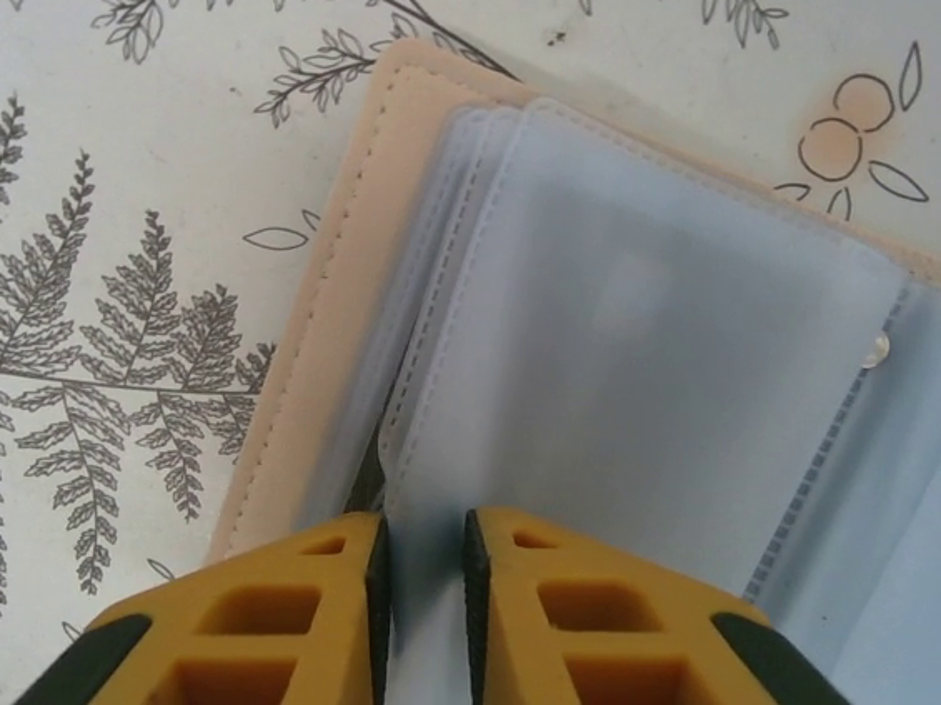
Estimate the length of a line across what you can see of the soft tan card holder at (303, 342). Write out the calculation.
True size ≈ 10.2 cm
Opposite edges: (299, 295), (914, 508)
Size in pixels = √((914 - 299)² + (508 - 295)²) = 651 px
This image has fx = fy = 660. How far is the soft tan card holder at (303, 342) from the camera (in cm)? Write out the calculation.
Distance = focal length · true size / size in pixels = 660 · 10.2 / 651 = 10.3 cm
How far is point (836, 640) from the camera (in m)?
0.107
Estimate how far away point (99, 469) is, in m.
0.103
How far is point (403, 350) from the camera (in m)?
0.098
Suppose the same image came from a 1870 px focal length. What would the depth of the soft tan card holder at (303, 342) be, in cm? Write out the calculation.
Distance = focal length · true size / size in pixels = 1870 · 10.2 / 651 = 29.3 cm
